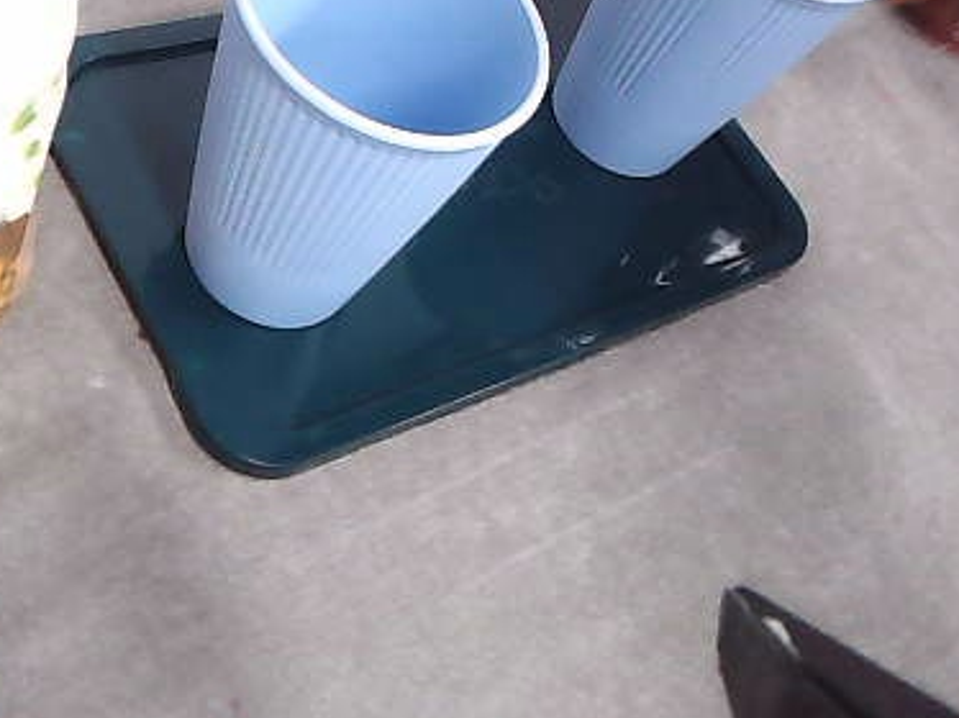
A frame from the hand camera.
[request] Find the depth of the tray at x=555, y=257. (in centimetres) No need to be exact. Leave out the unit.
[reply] 42
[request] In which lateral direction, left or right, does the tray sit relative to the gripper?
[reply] right
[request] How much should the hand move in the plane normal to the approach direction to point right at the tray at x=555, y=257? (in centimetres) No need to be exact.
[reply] 7 right and 4 down
